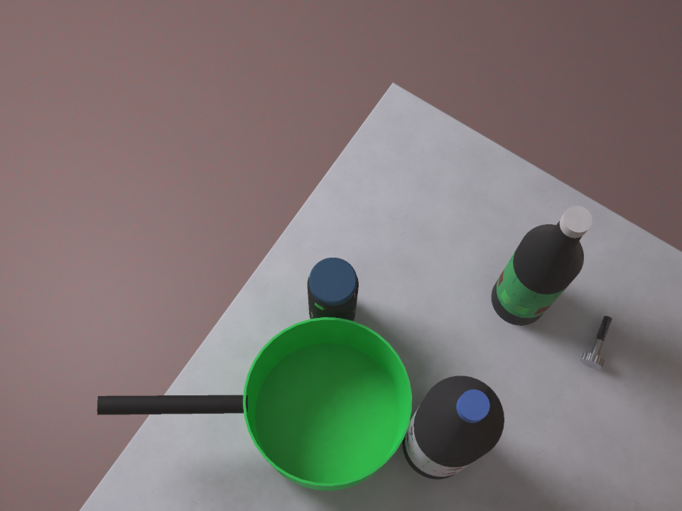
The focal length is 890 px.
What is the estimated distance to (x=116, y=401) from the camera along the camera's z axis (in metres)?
1.02

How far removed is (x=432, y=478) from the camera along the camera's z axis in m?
1.14

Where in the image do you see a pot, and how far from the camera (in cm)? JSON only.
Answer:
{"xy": [310, 403], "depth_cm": 116.4}

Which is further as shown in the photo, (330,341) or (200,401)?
(330,341)

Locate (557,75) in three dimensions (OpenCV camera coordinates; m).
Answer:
(0.529, -0.440, 2.182)

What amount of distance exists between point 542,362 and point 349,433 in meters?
0.27

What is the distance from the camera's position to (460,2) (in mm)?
2245

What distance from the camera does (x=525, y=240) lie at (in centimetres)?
104.0

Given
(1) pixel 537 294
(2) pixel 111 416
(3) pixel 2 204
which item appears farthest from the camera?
(3) pixel 2 204

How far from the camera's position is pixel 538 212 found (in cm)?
126.1

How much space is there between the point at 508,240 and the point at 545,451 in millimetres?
290

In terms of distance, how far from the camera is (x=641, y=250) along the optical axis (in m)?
1.24

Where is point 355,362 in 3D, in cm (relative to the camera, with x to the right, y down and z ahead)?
(1.9, 14.2, 118.3)

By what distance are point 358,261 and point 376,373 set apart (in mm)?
159

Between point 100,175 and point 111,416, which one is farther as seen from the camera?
point 100,175

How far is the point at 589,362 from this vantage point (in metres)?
1.17

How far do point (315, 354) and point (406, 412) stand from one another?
0.547ft

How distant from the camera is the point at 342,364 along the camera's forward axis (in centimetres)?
118.1
